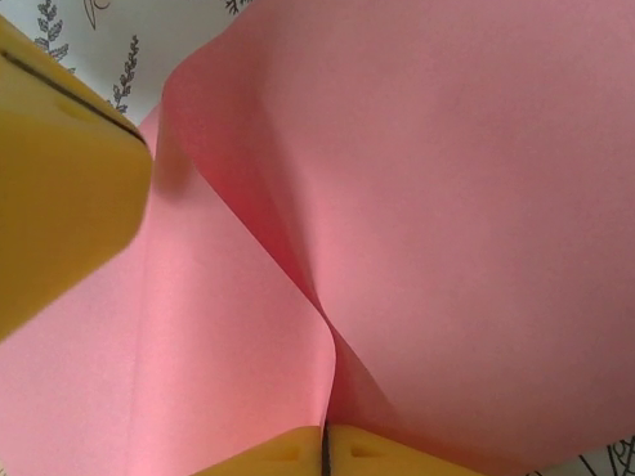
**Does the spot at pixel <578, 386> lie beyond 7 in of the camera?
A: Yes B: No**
B

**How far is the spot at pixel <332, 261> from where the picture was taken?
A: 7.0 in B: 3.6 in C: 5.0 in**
B

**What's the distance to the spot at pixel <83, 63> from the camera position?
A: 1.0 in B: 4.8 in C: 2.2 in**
B

